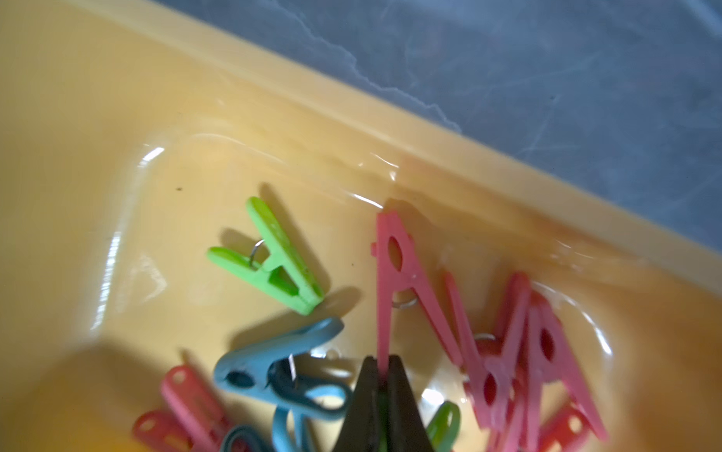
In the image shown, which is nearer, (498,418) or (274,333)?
(498,418)

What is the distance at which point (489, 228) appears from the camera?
0.101 m

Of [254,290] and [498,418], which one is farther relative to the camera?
[254,290]

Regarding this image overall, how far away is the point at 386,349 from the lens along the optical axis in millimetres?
97

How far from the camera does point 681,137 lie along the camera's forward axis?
0.302 feet

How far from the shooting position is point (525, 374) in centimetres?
9.5

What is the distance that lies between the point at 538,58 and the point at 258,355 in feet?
0.504

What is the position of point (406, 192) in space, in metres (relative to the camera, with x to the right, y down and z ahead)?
(0.019, -0.013, 0.104)

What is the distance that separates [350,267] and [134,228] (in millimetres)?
95

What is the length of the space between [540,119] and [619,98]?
30 mm

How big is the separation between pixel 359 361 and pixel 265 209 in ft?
0.236

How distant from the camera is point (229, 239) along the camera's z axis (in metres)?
0.114

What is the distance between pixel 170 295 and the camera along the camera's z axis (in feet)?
0.394

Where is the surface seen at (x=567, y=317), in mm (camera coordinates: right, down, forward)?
(82, 34, 99)

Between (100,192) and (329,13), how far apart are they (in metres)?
0.118

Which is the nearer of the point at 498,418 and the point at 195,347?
the point at 498,418

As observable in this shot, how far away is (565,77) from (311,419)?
0.167 meters

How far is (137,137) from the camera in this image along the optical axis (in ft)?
0.359

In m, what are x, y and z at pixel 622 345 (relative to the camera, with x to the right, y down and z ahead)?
(0.103, 0.044, 0.098)

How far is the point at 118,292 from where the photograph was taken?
0.122 metres

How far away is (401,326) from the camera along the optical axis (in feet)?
0.354
